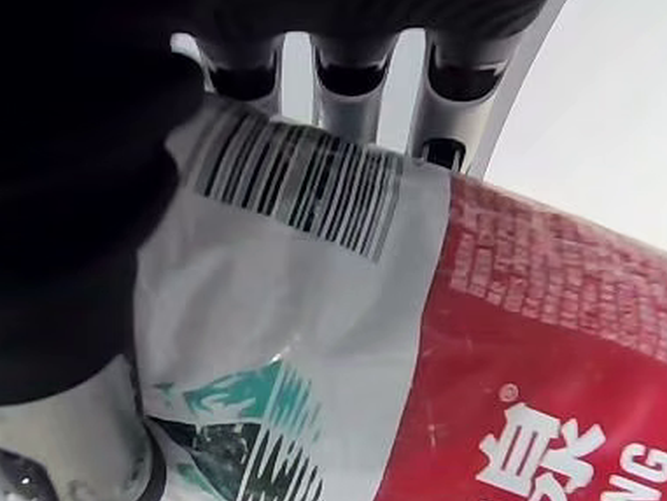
[request] which is nearer, the spot at column 442, row 112 or the spot at column 361, row 198
[reply] spot at column 361, row 198
[request] camera to the spot at column 270, row 183 distance pls
Use millimetres.
[reply] 86
[request] Is the spot at column 347, row 498 in excess of 200 millimeters from the lens? (yes/no)
[reply] no
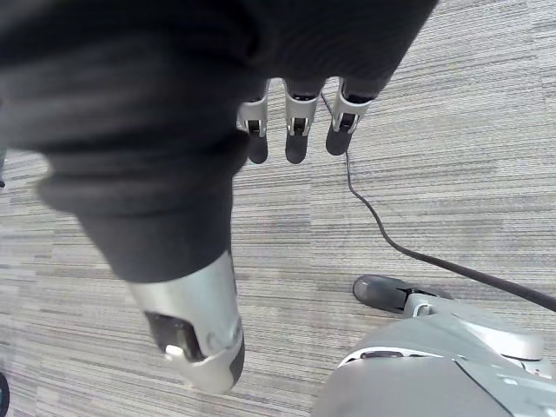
[request] which is nearer, the spot at column 249, row 284 or the spot at column 98, row 354
[reply] spot at column 249, row 284
[request] camera to the spot at column 299, row 386 distance pls
Use millimetres.
[reply] 596
[request] Is the spot at column 442, row 245 in excess of 400 millimeters from the lens? (yes/no)
[reply] yes
